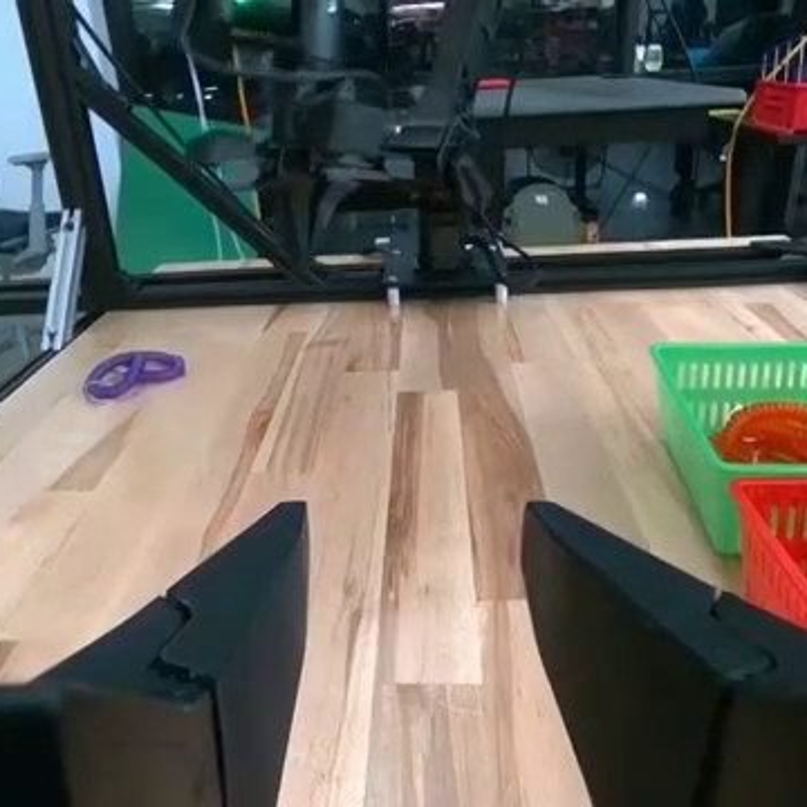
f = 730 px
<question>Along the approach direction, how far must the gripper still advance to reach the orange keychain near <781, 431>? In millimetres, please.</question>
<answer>Approx. 266 millimetres.</answer>
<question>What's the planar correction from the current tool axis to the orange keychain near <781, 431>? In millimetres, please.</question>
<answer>It's 222 millimetres to the right and 94 millimetres down.</answer>
